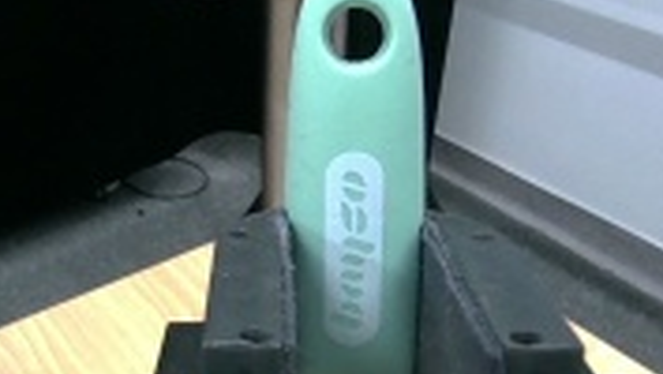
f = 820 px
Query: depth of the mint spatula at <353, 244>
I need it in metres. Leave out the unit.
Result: 0.10
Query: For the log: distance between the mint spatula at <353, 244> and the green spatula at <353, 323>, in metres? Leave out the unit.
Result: 0.01
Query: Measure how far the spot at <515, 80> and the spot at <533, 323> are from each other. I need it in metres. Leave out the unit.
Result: 1.76
